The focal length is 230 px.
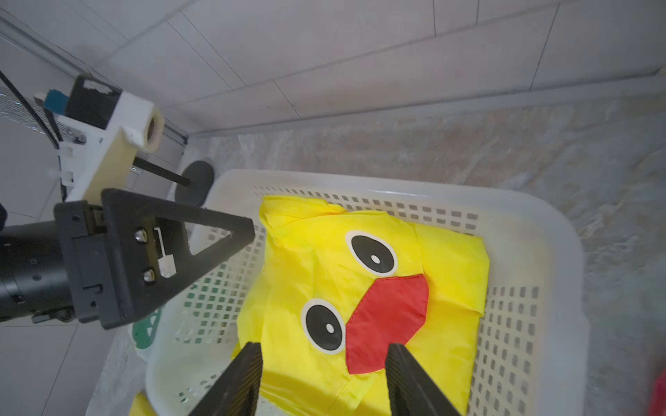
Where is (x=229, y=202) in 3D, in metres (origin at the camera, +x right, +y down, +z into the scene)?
(-0.133, -0.018, 0.326)

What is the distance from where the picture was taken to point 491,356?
0.182 meters

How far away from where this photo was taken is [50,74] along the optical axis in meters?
0.462

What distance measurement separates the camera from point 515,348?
15.3 cm

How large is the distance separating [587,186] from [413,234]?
16.5 cm

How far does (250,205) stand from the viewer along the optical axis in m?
0.333

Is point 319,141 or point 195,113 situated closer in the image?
point 319,141

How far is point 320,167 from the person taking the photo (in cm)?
37.9

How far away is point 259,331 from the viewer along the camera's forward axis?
29.9cm

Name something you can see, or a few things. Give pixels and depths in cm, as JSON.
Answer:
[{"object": "folded raincoat", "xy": [360, 252], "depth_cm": 24.9}, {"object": "basket", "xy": [562, 252], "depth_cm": 13.2}]

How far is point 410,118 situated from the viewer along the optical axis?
1.065ft

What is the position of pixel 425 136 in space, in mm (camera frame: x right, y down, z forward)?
(132, -97, 307)

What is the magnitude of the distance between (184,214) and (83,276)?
61mm

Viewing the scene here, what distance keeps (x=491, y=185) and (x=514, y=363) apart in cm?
16.7

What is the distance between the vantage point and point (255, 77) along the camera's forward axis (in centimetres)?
36.7

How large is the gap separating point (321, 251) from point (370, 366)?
0.122 meters

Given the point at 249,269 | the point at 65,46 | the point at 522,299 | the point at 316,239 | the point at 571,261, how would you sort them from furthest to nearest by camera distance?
the point at 65,46, the point at 249,269, the point at 316,239, the point at 522,299, the point at 571,261
